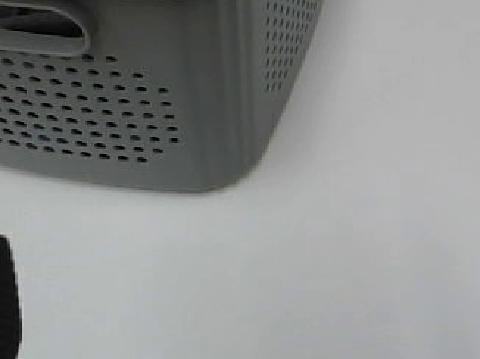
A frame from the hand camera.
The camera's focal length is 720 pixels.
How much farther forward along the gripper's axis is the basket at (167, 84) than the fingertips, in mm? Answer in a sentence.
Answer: The basket at (167, 84) lies ahead of the gripper tips, along the gripper axis, by 213 mm.
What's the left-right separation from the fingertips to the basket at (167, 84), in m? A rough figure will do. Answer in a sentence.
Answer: The off-center distance of the basket at (167, 84) from the gripper centerline is 0.06 m to the left.
